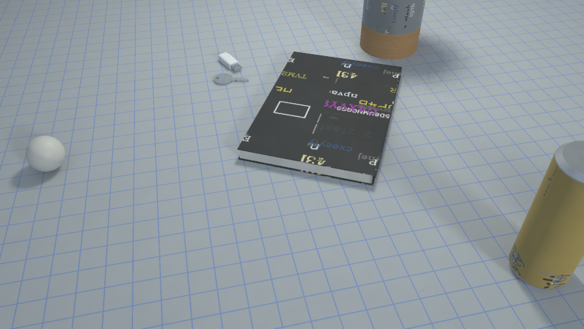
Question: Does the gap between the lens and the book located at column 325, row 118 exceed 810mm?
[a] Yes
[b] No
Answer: b

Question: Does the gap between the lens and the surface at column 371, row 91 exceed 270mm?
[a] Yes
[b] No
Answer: a

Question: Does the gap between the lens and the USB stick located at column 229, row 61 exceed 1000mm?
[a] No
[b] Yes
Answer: a

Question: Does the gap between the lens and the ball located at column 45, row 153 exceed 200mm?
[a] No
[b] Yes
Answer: b

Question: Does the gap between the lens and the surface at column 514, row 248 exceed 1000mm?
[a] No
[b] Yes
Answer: a

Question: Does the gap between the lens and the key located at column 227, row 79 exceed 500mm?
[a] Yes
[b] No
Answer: a

